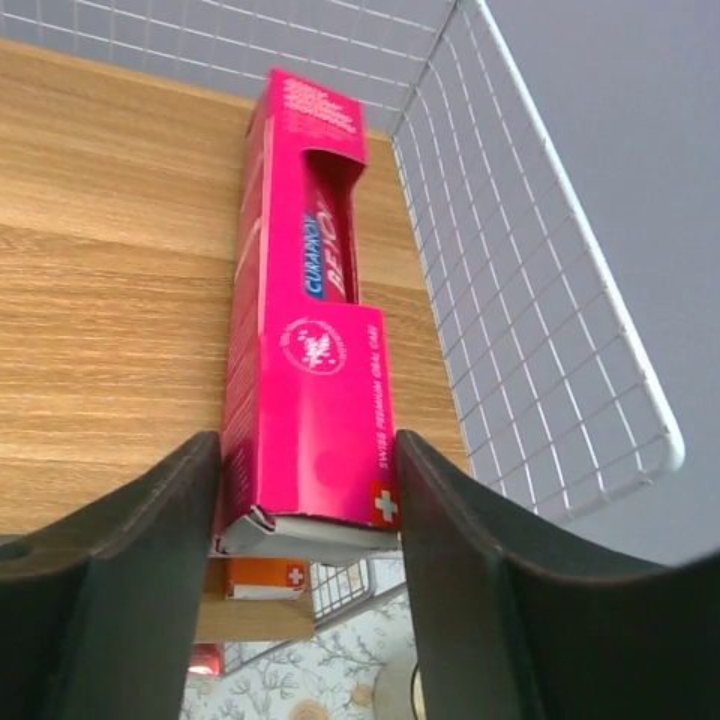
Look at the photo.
How much space is there between your fingertips and the magenta carton seen at (308,419)? Measure in centimetres. Format: JSON -> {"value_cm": 1.5}
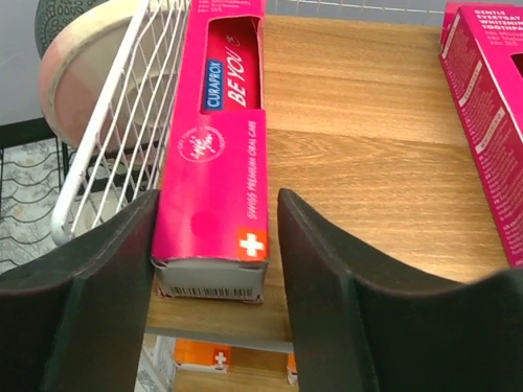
How much space is there between your fingertips and the magenta carton seen at (497,49)? Measure in centimetres. Format: JSON -> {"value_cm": 14.4}
